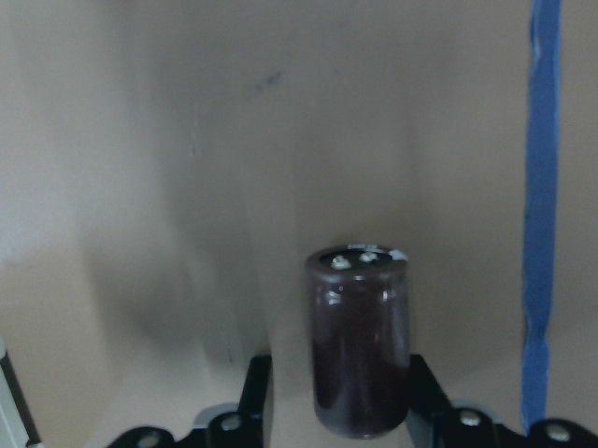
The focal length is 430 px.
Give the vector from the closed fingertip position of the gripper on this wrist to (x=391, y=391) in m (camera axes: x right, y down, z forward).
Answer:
(0.014, -0.009, -0.033)

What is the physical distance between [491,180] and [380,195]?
37 mm

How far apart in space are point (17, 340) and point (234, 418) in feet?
0.283

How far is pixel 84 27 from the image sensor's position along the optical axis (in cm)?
12.5

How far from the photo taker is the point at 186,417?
15.6 centimetres

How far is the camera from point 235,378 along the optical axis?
153 millimetres

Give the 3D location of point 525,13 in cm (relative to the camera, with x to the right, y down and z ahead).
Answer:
(6.7, -6.3, 13.0)

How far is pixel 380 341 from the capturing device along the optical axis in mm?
124

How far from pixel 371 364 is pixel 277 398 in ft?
0.157

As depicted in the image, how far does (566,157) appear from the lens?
140mm

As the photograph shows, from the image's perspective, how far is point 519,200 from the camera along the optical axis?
0.469ft

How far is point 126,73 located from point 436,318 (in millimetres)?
129

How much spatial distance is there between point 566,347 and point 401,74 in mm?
115

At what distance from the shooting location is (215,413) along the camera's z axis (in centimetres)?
15.6

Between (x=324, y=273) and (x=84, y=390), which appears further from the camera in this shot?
(x=84, y=390)

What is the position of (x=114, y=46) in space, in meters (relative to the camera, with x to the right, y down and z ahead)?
(-0.055, -0.052, 0.126)

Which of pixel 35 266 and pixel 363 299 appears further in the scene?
pixel 35 266

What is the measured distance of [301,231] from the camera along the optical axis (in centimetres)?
14.2

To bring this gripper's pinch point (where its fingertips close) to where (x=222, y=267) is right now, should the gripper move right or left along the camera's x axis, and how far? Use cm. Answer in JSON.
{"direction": "left", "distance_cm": 3.8}

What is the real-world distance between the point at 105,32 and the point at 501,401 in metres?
0.183

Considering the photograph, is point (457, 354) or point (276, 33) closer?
point (276, 33)

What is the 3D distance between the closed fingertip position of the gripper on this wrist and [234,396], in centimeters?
3.7

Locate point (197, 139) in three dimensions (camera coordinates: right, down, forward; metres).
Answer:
(-0.033, -0.026, 0.134)

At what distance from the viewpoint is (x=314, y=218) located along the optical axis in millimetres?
141
